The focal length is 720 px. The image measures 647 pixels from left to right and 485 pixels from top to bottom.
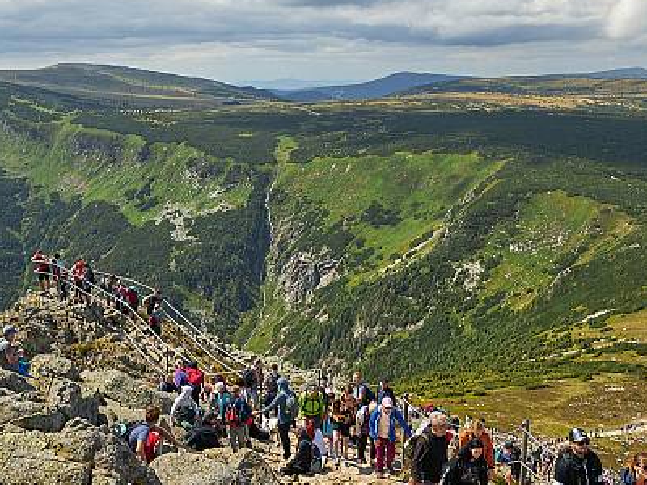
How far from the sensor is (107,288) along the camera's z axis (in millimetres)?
40972

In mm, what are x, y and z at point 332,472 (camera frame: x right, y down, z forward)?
(241, 7616, 24062)

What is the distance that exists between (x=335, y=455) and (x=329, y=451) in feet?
0.84

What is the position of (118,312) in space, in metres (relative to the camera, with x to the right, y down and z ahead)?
(-11.08, 3.84, 38.43)

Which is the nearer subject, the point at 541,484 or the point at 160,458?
the point at 160,458

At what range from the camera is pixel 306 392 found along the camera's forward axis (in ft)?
80.6

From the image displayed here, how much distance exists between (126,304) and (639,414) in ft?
162

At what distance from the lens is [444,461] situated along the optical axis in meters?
18.1

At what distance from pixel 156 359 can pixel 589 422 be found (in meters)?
43.8

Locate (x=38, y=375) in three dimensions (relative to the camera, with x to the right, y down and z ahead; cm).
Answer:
(-1058, 496, 2619)

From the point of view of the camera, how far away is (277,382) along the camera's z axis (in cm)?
2883

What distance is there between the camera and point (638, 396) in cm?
7218

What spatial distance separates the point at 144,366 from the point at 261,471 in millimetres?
18296

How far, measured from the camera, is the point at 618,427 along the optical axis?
6385cm

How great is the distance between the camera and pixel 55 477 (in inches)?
560

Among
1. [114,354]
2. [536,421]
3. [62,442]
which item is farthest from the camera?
[536,421]

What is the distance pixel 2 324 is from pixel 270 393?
603 inches

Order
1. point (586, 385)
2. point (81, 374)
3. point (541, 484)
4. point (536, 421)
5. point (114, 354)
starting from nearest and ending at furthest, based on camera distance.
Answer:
point (541, 484)
point (81, 374)
point (114, 354)
point (536, 421)
point (586, 385)

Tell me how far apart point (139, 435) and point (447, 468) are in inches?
315

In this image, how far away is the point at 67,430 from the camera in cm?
1580

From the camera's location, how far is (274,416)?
2778 centimetres

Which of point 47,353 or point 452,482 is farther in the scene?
point 47,353

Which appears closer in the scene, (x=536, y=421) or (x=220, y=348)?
(x=220, y=348)
